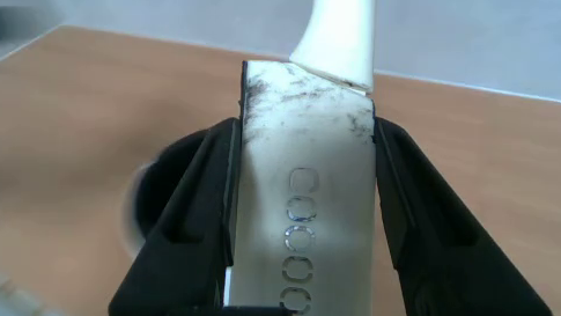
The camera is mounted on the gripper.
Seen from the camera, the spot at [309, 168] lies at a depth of 0.121 m.
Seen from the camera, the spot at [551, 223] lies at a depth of 0.457 m.
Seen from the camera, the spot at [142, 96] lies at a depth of 0.790 m.
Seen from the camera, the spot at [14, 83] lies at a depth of 0.890 m.
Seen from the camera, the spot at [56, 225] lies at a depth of 0.559 m.
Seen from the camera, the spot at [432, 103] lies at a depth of 0.632 m.
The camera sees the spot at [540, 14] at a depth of 0.514 m.
